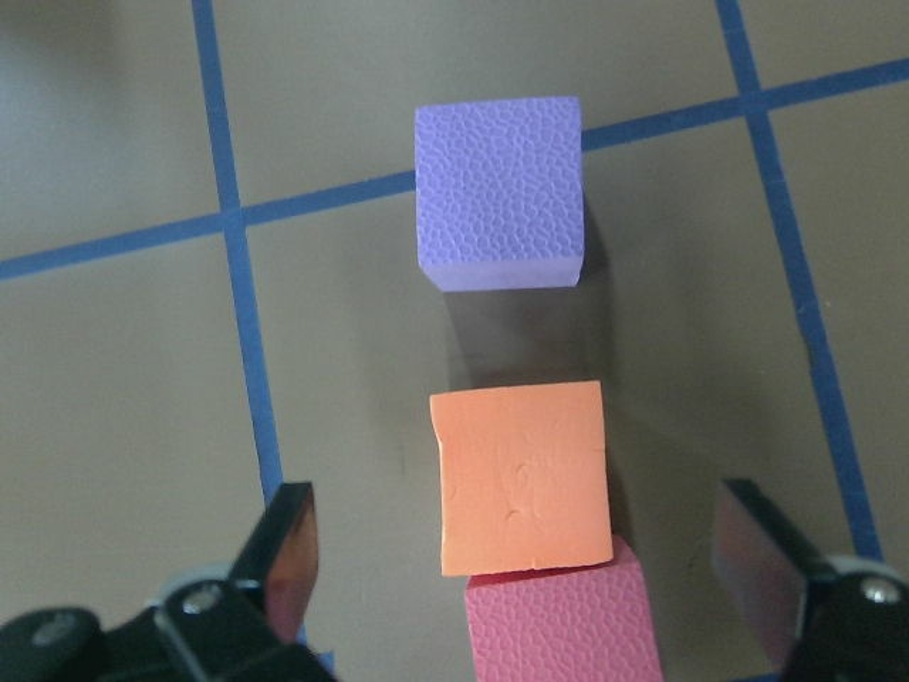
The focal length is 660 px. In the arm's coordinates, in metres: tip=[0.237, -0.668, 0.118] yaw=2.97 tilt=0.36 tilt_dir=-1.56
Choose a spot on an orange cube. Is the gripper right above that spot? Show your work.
Orange cube: at (521, 448)
Where the gripper would land: (519, 482)
Offset right in the picture: about 0.001 m
Offset up in the picture: about 0.011 m
Picture right, in the arm's axes = (cos(yaw), sin(yaw)) = (cos(2.97), sin(2.97)) = (-0.985, 0.171)
Picture up, in the arm's axes = (-sin(yaw), cos(yaw)) = (-0.171, -0.985)
Move = offset right * picture right + offset up * picture up = 0.001 * (-0.985, 0.171) + 0.011 * (-0.171, -0.985) = (-0.003, -0.011) m
Target = tip + move = (0.237, -0.668) + (-0.003, -0.011) = (0.234, -0.679) m
Length of the move = sqrt((-0.003)^2 + (-0.011)^2) = 0.011 m
Lined up (within 0.02 m)? 0.011 < 0.02, so yes
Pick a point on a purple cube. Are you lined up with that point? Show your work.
Purple cube: at (500, 192)
Where the gripper would land: (519, 482)
Offset right in the picture: about -0.004 m
Offset up in the picture: about 0.101 m
Picture right, in the arm's axes = (cos(yaw), sin(yaw)) = (cos(2.97), sin(2.97)) = (-0.985, 0.171)
Picture up, in the arm's axes = (-sin(yaw), cos(yaw)) = (-0.171, -0.985)
Move = offset right * picture right + offset up * picture up = -0.004 * (-0.985, 0.171) + 0.101 * (-0.171, -0.985) = (-0.013, -0.100) m
Target = tip + move = (0.237, -0.668) + (-0.013, -0.100) = (0.224, -0.768) m
Length of the move = sqrt((-0.013)^2 + (-0.100)^2) = 0.101 m
Lined up (within 0.02 m)? 0.101 >= 0.02, so no
